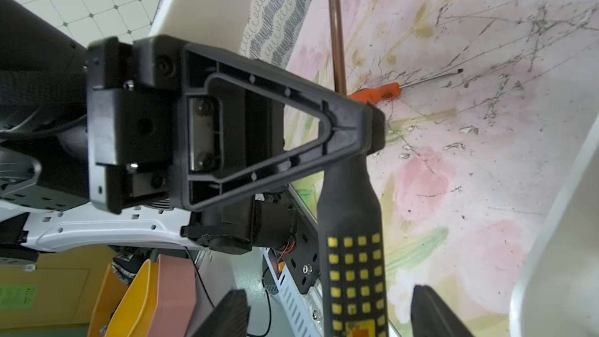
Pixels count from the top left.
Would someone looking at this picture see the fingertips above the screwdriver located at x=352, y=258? no
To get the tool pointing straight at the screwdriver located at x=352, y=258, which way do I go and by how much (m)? right: 0.009 meters, up: 0.010 meters
